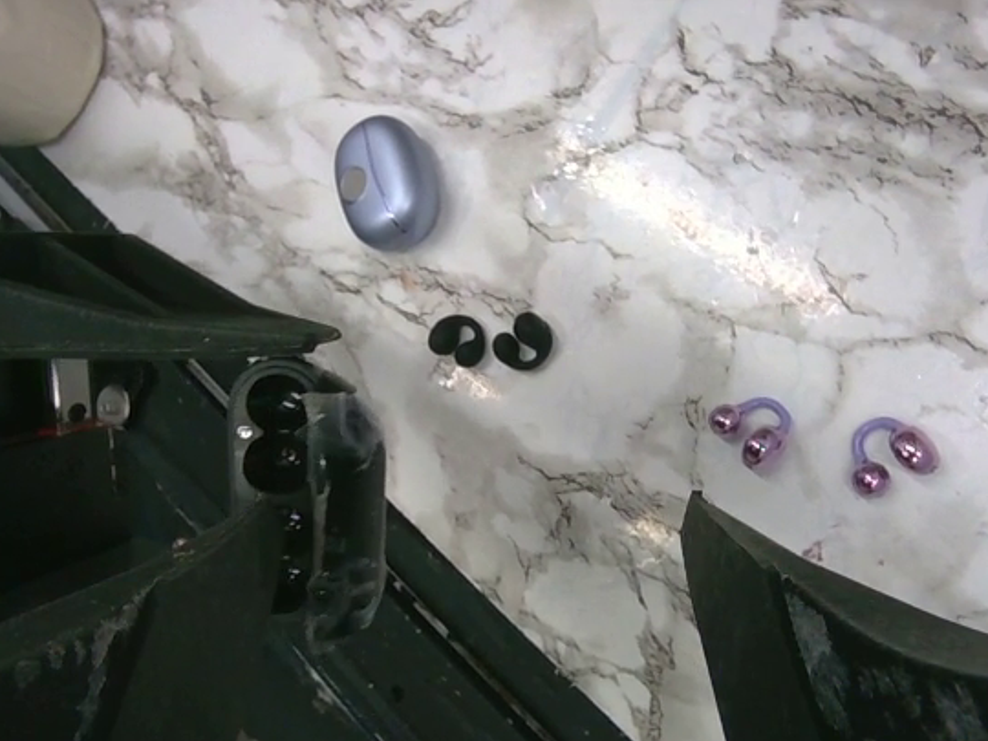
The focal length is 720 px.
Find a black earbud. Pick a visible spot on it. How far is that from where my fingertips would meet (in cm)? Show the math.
Where the fingertips would meet: at (478, 520), depth ~ 14.9 cm
Black earbud: at (449, 343), depth ~ 32.9 cm
Ahead = object depth - fingertip depth = 32.9 - 14.9 = 18.0 cm
Right of the fingertips ~ -2.1 cm
Down from the fingertips ~ -5.7 cm
Straight-line distance = sqrt(ahead**2 + right**2 + down**2) = sqrt(18.0**2 + (-2.1)**2 + (-5.7)**2) = 19.0 cm
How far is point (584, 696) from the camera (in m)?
0.308
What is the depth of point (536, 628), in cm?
31.6
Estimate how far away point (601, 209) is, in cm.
30.8
